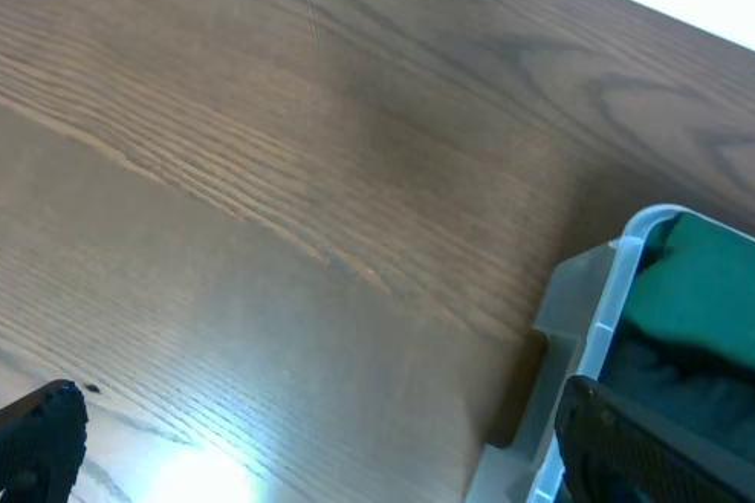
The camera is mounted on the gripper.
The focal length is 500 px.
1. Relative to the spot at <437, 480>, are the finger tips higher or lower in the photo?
Higher.
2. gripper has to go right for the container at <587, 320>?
Yes.
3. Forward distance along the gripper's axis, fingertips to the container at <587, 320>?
181 millimeters.
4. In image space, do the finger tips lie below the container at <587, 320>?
Yes.
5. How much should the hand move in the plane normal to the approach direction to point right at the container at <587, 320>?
Right by 173 millimeters, down by 114 millimeters.
